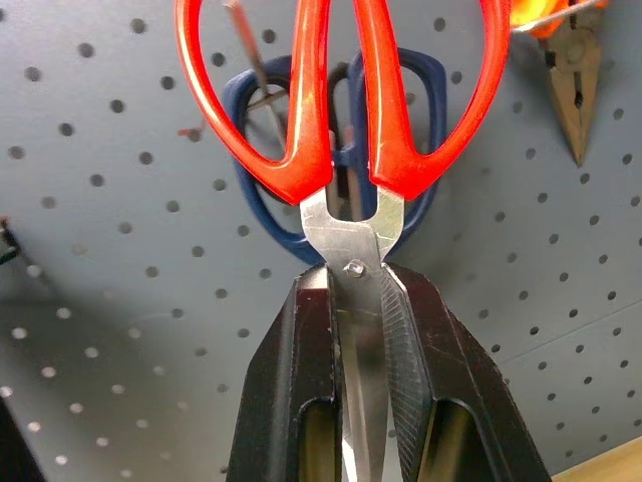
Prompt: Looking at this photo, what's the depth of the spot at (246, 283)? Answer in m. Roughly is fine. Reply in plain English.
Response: It's roughly 0.21 m from the lens.

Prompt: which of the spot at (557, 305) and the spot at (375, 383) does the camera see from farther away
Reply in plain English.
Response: Farther: the spot at (557, 305)

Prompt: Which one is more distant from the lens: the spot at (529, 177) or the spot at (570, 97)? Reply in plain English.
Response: The spot at (529, 177) lies farther out.

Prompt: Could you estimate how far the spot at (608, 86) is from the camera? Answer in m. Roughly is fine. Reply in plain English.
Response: Somewhere near 0.20 m.

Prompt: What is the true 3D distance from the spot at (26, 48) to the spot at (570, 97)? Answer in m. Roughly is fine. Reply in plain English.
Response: Just about 0.25 m.

